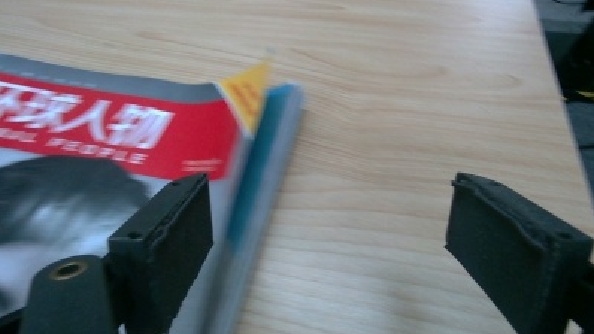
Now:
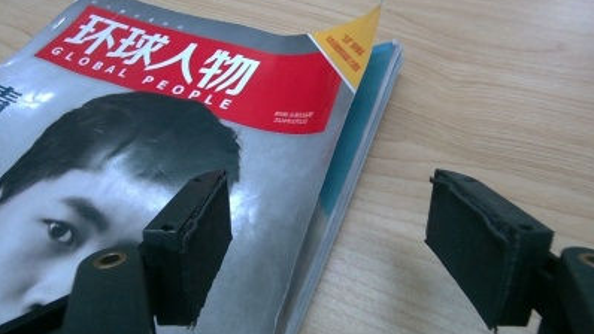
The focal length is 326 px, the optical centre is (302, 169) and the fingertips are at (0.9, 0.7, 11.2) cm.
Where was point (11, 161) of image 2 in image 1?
out of view
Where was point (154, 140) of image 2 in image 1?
[65, 204]
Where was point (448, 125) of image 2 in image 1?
[351, 153]
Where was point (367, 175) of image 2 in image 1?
[278, 210]
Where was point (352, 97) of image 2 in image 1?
[252, 142]
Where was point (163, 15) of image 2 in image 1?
[71, 74]
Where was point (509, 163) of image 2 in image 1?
[408, 182]
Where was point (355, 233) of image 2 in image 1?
[269, 269]
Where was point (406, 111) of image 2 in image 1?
[312, 143]
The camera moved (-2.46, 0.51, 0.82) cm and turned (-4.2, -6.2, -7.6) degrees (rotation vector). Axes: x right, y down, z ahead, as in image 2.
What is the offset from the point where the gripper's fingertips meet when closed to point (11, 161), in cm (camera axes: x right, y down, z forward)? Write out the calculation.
Match in image 1: out of view, so can't triangulate
Depth by eye ≈ 15.2 cm
Right of the camera = (x - centre x) · depth / focal length = (11 - 302) · 15.2 / 326 = -13.6 cm
Down from the camera = (y - centre y) · depth / focal length = (161 - 169) · 15.2 / 326 = -0.4 cm
From the fingertips = (right, down, depth) - fingertips = (-13.6, -0.4, 15.2) - (0.9, 0.7, 11.2) = (-14.5, -1.1, 4.0) cm
Would the fingertips close on that exact spot? no
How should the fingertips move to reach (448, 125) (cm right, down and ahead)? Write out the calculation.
Match in image 1: (351, 153)
Lens distortion: small
Without the rotation = (351, 153) rotated by (4.2, 6.2, 7.6) degrees = (391, 138)
Shift in x = 391 - 448 = -57 px
Pixels from centre = 391 - 302 = 89 px
Depth = (focal length · move right - pixels from centre · move ahead) / shift = (326 · (-2.46) - 89 · 0.82) / (-57) = (-801.96 - 72.98) / (-57) = -874.94 / (-57) = 15.3 cm
Right of the camera = (x - centre x) · depth / focal length = (448 - 302) · 15.3 / 326 = 6.9 cm
Down from the camera = (y - centre y) · depth / focal length = (125 - 169) · 15.3 / 326 = -2.1 cm
From the fingertips = (right, down, depth) - fingertips = (6.9, -2.1, 15.3) - (0.9, 0.7, 11.2) = (6.0, -2.8, 4.1) cm
Would the fingertips close on that exact spot? no
